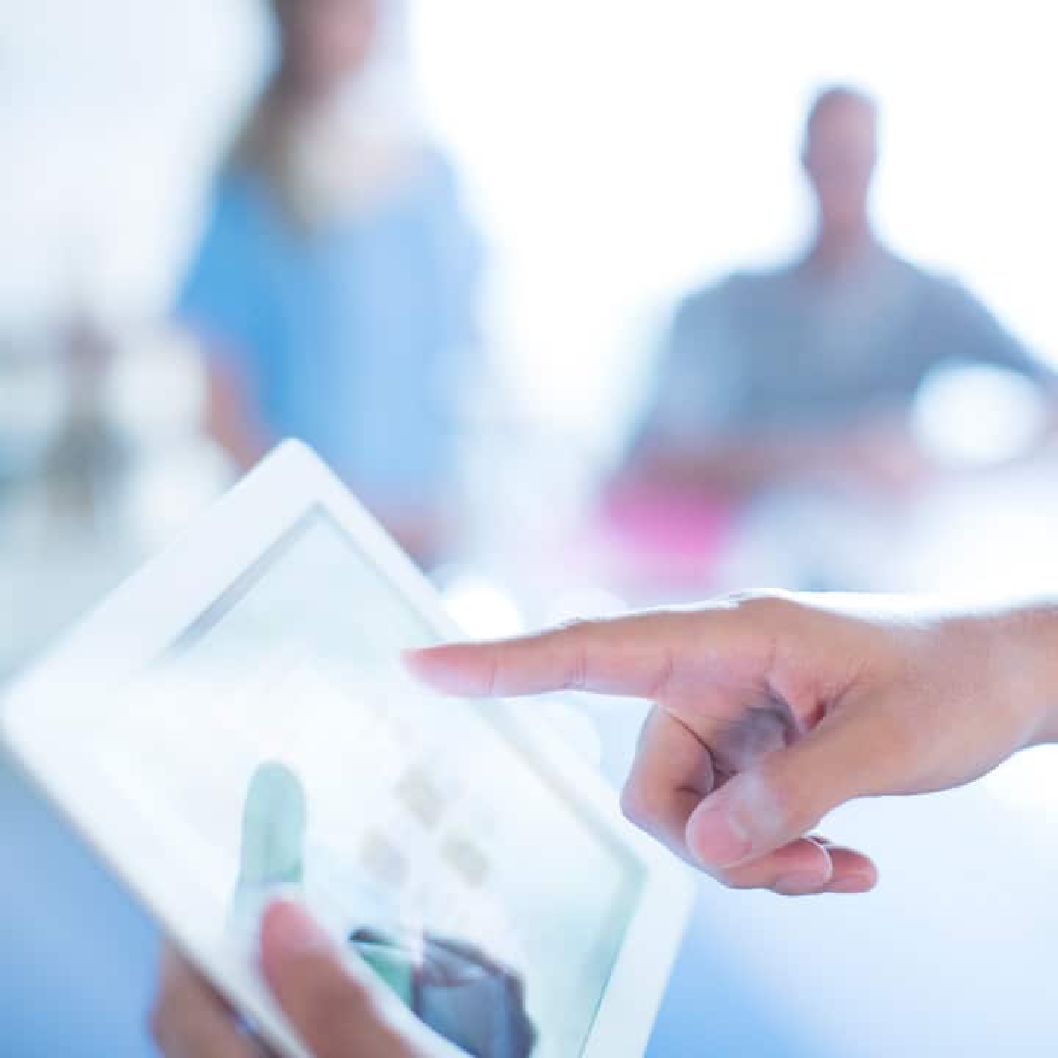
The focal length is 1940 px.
Operator: What's the real length of the tablet screen at column 378, row 801, longest dimension? Roughly is fine.
Robot: 7in
